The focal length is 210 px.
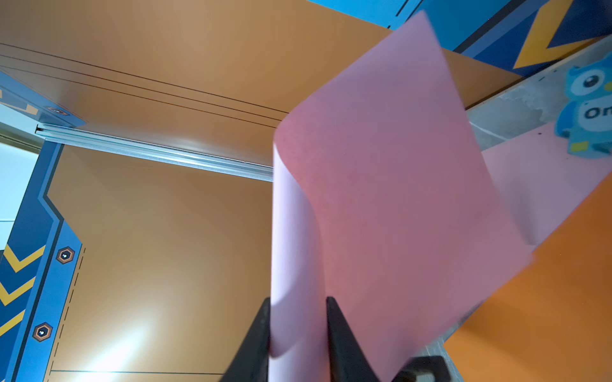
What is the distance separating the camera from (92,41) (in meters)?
0.290

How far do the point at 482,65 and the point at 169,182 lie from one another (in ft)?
2.706

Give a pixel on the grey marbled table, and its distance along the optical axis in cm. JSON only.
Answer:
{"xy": [516, 105], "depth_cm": 22.6}

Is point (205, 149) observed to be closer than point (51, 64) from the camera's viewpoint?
No

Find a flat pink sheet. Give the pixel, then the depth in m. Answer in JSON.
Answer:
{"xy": [536, 172], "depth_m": 0.201}

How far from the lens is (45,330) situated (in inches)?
24.06

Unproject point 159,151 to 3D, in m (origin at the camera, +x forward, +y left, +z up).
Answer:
(0.720, 0.469, 0.111)

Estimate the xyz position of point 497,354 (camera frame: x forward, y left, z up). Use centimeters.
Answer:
(20.8, -19.2, -15.2)

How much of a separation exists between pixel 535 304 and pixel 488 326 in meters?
0.051

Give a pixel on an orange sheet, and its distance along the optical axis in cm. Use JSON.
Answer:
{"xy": [546, 297], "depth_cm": 18.1}

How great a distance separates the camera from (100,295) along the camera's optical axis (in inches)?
25.58

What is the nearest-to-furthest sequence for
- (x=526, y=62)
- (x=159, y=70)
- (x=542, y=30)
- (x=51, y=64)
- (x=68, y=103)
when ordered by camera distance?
(x=542, y=30)
(x=526, y=62)
(x=159, y=70)
(x=51, y=64)
(x=68, y=103)

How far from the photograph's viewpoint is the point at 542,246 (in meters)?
0.188

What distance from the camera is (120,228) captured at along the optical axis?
685 millimetres

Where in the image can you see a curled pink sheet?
(381, 198)

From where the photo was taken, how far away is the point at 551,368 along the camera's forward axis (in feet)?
0.564

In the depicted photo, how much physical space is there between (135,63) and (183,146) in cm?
39.0

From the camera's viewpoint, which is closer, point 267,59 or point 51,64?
point 267,59

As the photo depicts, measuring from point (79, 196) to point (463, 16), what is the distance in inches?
38.68

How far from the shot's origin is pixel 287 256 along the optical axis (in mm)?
80

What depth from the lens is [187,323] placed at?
0.686 m
